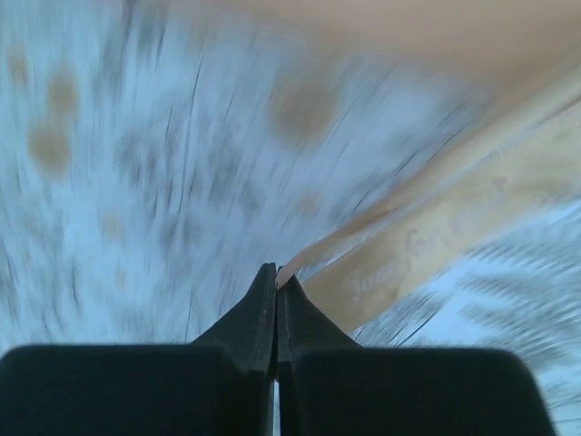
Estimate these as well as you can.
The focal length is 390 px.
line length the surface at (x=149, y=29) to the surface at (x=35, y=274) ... 0.213 metres
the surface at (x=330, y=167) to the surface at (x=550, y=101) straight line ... 0.103 metres
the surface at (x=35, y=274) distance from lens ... 0.305 metres
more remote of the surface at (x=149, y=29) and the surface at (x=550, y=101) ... the surface at (x=149, y=29)
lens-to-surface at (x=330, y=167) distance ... 0.210 metres
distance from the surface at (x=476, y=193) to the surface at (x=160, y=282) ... 0.205 metres
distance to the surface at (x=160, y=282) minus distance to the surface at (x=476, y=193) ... 0.076 metres
